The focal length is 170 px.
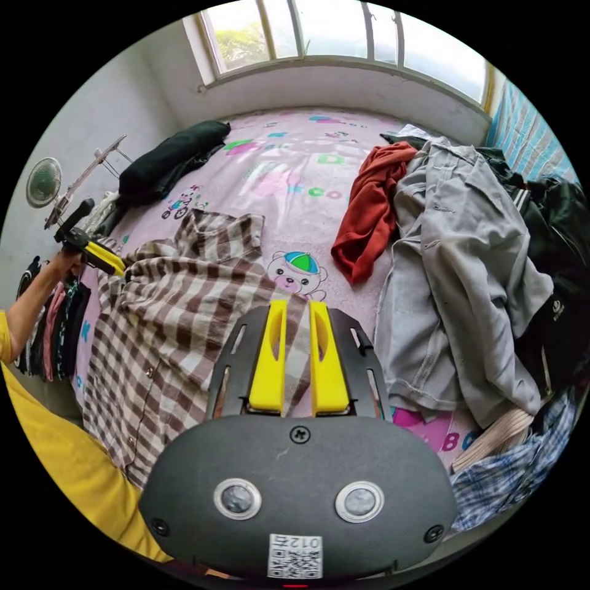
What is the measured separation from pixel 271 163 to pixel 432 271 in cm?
56.4

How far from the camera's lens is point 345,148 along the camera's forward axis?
1.554ft

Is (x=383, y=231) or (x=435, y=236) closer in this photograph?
(x=435, y=236)

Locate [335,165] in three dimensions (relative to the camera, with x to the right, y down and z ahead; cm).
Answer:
(12.7, -41.7, 43.0)

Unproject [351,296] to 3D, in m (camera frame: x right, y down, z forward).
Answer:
(0.094, -0.006, 0.278)

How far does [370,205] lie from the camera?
0.897 feet

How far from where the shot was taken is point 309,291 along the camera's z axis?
0.947 ft

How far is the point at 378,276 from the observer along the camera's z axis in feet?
0.937

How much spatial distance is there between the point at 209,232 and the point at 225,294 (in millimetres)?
153

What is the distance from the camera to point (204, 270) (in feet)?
0.957

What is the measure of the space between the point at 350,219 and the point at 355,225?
0.014 metres

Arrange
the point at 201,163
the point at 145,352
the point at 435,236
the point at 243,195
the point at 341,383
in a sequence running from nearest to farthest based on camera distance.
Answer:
the point at 341,383 → the point at 435,236 → the point at 145,352 → the point at 243,195 → the point at 201,163

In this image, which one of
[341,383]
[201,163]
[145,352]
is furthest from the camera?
[201,163]

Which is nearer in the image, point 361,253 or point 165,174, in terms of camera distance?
point 361,253

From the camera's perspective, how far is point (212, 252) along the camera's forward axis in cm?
30.5

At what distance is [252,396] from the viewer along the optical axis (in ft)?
0.194

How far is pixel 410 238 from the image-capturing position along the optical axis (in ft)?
0.796

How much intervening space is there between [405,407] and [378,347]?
11.5 cm

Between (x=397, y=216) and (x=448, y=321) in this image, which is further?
(x=397, y=216)

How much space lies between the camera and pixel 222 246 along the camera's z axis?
1.011 feet

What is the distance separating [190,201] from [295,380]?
0.588 meters

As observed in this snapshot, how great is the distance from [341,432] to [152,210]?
31.96 inches

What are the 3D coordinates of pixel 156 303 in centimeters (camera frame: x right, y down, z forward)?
(-28.0, 0.8, 27.9)
